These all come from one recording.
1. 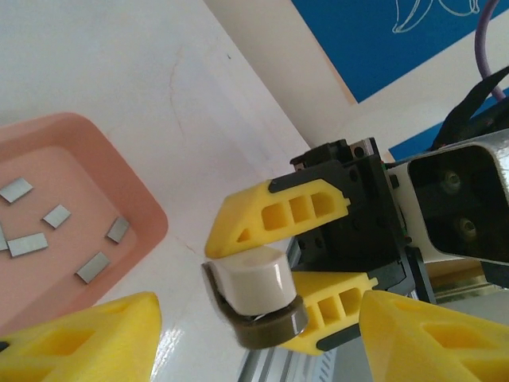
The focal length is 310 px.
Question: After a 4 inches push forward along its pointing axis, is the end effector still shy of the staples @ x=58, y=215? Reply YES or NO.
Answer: YES

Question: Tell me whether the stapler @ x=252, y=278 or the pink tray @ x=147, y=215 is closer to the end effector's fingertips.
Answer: the stapler

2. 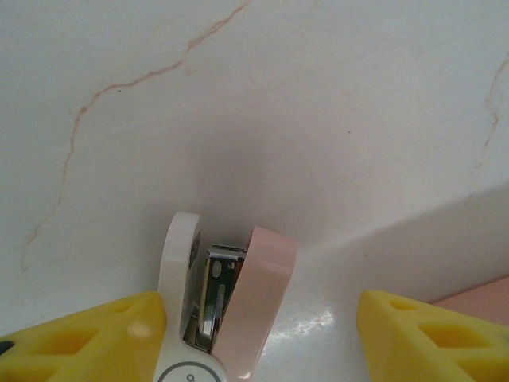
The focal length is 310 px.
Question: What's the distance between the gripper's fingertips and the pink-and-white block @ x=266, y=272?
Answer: 0.4 inches

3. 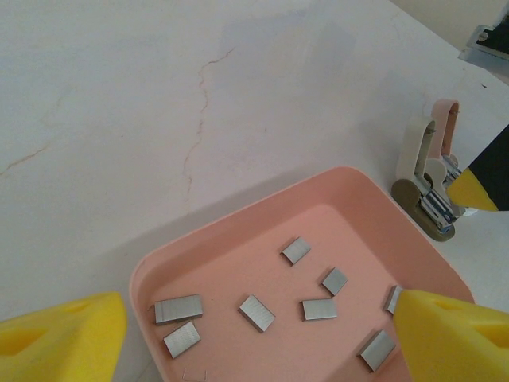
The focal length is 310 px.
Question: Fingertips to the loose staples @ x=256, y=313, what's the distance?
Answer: 4.2 inches

